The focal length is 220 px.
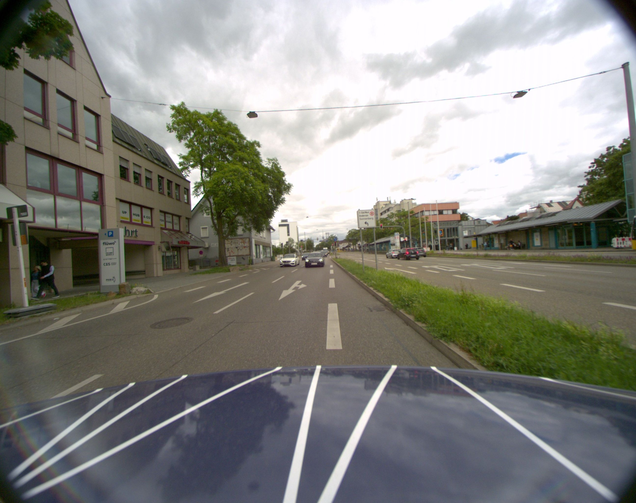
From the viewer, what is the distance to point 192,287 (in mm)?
11924

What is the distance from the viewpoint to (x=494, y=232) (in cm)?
3830

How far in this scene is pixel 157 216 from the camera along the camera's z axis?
20156 millimetres

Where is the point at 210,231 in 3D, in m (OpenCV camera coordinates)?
(-15.86, -3.24, 32.64)

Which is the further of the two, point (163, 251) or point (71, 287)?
point (163, 251)

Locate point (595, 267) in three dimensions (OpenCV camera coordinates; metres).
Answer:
(14.33, 0.71, 11.59)

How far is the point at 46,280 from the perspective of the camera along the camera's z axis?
10.2 meters

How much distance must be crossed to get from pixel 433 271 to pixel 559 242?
2694cm

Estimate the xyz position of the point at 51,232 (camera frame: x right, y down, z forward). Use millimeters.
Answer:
(-12232, -955, 10193)

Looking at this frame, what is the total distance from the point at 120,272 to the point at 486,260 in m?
25.4

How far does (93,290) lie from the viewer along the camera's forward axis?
13059mm

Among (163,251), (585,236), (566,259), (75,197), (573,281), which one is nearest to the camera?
(573,281)

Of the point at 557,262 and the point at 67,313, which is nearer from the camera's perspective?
the point at 67,313

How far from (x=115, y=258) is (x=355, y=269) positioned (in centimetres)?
1223

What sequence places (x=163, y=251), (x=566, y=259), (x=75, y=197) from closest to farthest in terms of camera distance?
1. (x=75, y=197)
2. (x=566, y=259)
3. (x=163, y=251)

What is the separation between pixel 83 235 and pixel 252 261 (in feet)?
68.0

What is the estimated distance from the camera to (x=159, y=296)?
379 inches

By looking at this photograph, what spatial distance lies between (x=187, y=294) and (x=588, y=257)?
75.3ft

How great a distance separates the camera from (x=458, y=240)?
221 ft

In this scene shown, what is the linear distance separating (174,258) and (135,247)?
140 inches

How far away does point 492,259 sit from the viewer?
1996 cm

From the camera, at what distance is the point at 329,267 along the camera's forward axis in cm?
1859

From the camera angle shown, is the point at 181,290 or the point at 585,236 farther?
the point at 585,236
